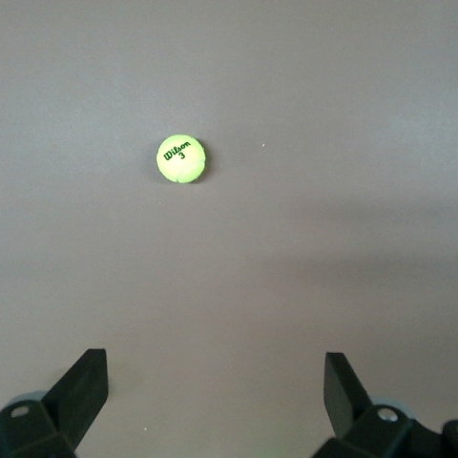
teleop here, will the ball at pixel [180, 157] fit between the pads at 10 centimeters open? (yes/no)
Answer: Yes.
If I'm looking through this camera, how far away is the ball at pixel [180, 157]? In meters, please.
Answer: 0.509
